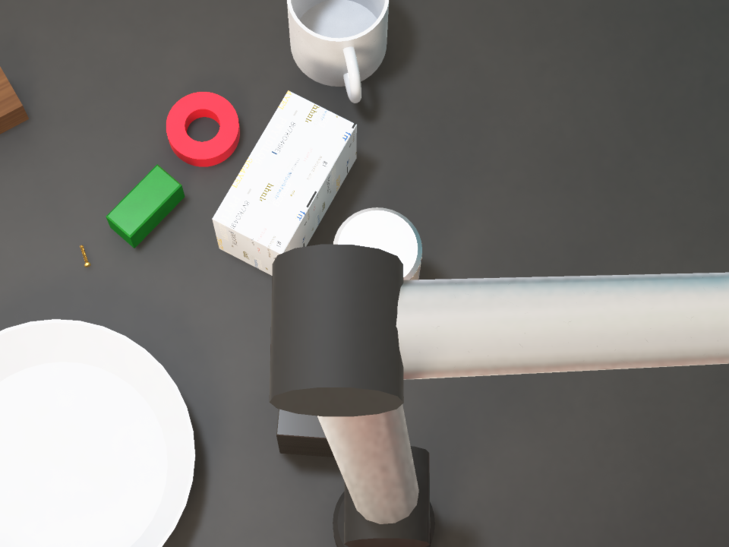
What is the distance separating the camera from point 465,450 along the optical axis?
1.450 m

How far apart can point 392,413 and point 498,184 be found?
0.610 metres

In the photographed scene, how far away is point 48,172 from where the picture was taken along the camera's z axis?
4.995 feet

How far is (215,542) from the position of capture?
1.425 meters

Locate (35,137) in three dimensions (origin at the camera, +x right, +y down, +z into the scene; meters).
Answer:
(-0.299, -0.123, 1.532)

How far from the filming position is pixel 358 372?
2.585 feet

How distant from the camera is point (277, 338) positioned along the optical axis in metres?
0.808

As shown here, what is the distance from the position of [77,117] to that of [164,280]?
17.7cm

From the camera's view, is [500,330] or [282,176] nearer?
[500,330]

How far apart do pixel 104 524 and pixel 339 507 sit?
0.662ft

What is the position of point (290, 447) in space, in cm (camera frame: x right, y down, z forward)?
(-6.2, 14.6, 141.8)

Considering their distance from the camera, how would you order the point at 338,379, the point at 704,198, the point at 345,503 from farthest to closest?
1. the point at 704,198
2. the point at 345,503
3. the point at 338,379

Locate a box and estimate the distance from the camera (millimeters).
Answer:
(285, 183), 1434 millimeters

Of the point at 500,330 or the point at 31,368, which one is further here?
the point at 31,368

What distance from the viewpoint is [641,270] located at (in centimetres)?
150.0

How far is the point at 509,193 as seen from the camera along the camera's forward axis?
4.988 feet

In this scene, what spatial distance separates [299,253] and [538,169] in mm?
748

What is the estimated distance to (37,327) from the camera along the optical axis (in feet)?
4.710
